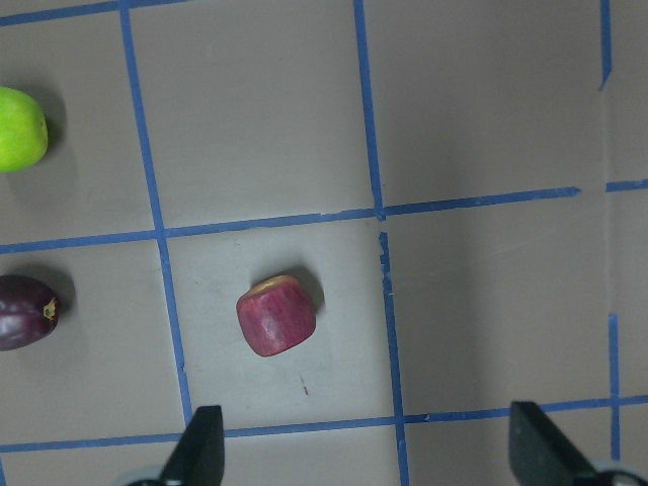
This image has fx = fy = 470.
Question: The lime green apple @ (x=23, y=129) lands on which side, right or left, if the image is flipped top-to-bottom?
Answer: left

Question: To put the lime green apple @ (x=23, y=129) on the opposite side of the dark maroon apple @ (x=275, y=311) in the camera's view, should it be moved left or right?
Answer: right

